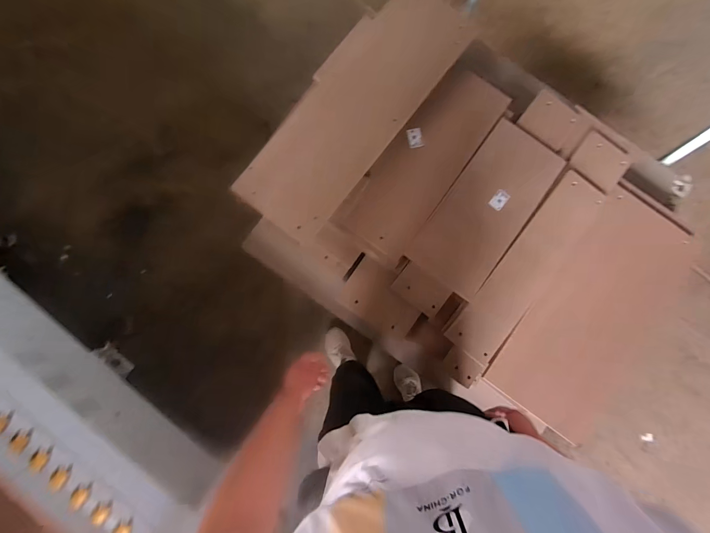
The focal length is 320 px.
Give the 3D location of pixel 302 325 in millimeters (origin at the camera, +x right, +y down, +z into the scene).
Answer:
(-226, 250, 1380)

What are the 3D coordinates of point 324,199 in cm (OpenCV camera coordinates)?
(-9.1, -20.1, 96.4)

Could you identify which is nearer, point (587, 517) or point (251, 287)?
point (587, 517)

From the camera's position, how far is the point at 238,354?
1413 mm

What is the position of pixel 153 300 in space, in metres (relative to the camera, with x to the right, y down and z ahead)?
(-0.937, 0.156, 1.499)

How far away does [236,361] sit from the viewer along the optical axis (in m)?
1.414

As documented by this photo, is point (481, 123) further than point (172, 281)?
No

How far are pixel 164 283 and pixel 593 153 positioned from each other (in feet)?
5.908

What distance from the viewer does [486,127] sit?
3.296ft

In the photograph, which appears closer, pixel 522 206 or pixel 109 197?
pixel 522 206

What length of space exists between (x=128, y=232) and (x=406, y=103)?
4.731 ft

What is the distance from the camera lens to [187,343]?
1427 mm

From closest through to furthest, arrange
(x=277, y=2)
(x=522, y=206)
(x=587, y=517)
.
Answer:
1. (x=587, y=517)
2. (x=522, y=206)
3. (x=277, y=2)

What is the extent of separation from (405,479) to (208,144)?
1.729m

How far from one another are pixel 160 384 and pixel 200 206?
2.786 ft

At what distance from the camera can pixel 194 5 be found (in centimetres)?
153.0

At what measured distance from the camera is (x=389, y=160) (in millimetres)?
1176

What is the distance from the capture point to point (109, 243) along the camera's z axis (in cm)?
155.5

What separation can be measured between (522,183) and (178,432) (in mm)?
1594

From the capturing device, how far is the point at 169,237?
1.594 meters

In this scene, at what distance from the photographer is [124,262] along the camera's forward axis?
5.086ft

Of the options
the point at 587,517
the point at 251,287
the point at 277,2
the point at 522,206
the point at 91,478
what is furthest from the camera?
the point at 277,2

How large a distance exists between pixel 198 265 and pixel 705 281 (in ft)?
7.920
